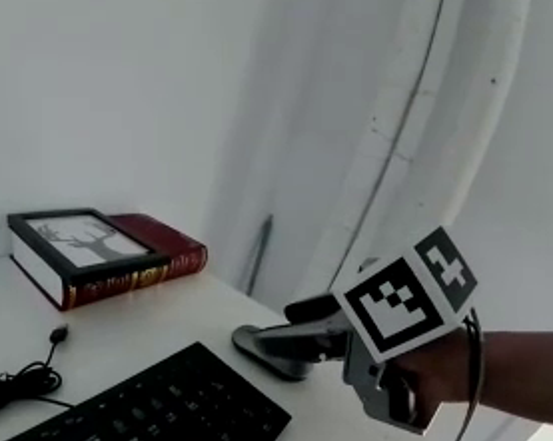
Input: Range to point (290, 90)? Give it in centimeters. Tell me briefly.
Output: In camera coordinates, point (290, 90) has a depth of 87.4 centimeters.
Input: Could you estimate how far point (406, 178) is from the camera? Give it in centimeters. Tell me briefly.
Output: Relative to the camera, point (406, 178) sits at a depth of 70.6 centimeters.
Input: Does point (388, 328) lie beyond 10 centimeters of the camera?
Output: yes
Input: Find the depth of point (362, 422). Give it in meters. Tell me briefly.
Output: Point (362, 422) sits 0.301 meters from the camera.
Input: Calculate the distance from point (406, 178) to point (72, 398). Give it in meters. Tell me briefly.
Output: The estimated distance from point (72, 398) to point (406, 178) is 0.737 meters.
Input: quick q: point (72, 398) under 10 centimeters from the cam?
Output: no
